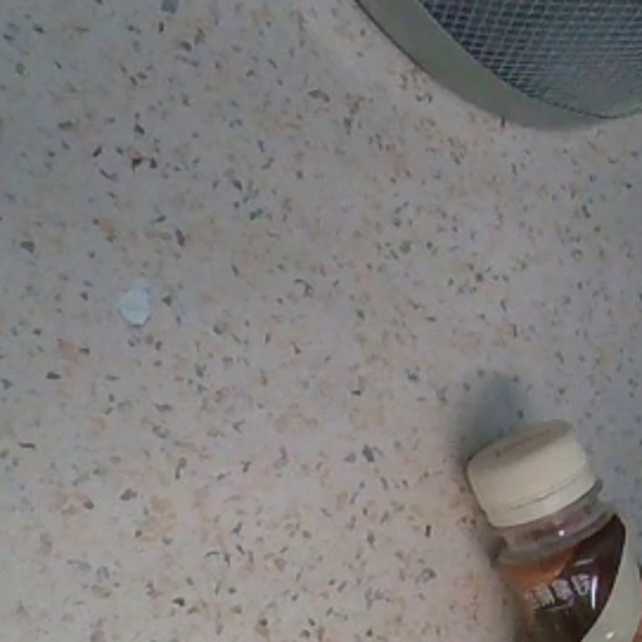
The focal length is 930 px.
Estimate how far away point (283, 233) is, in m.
0.23
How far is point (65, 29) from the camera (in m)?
0.19
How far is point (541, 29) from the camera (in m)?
0.23
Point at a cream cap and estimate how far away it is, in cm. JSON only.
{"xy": [531, 472], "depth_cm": 23.6}
